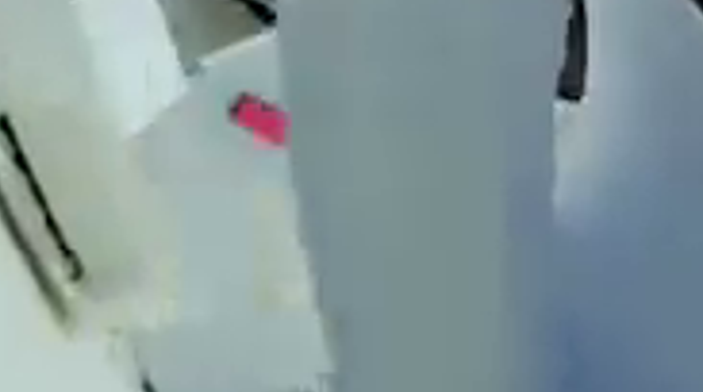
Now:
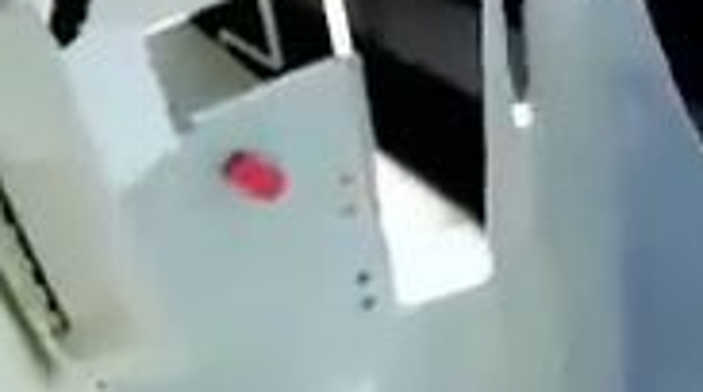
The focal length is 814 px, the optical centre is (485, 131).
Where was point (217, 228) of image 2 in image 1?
[225, 171]
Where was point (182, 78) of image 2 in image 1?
[190, 23]
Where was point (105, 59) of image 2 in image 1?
[113, 6]
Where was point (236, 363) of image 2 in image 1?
[244, 306]
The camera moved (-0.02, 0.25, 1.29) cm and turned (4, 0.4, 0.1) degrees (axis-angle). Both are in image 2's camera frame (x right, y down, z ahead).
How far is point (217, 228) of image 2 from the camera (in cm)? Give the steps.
In image 1: (225, 171)
Lens distortion: too large to triangulate
Depth ≈ 128.9 cm
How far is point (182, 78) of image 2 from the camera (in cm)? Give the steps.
In image 1: (190, 23)
Lens distortion: too large to triangulate
Depth ≈ 536.3 cm
